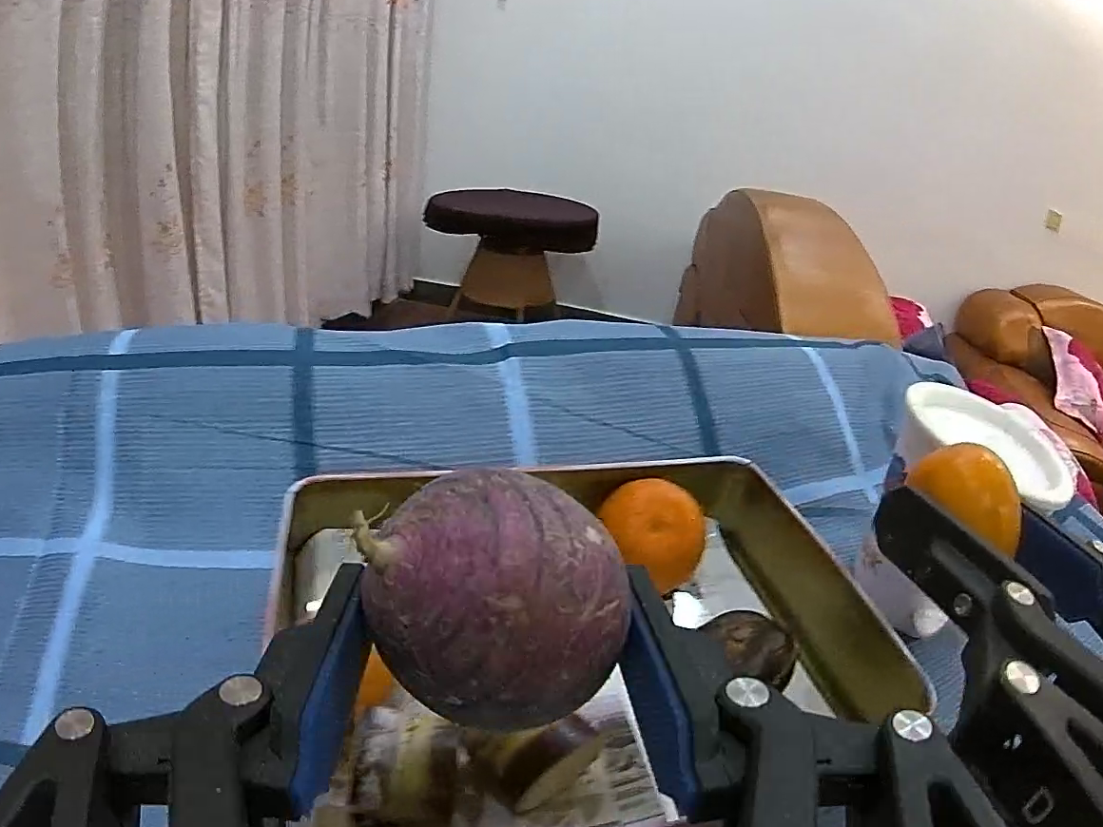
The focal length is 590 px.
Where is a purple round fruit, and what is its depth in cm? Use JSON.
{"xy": [494, 594], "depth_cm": 8.4}
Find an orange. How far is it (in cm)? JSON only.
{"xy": [653, 517], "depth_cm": 21.9}
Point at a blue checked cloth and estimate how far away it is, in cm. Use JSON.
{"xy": [46, 526], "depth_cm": 21.8}
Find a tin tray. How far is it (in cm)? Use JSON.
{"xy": [854, 659], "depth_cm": 17.2}
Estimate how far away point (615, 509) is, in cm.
22.8
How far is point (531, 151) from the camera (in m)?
2.234
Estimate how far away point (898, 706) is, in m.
0.144
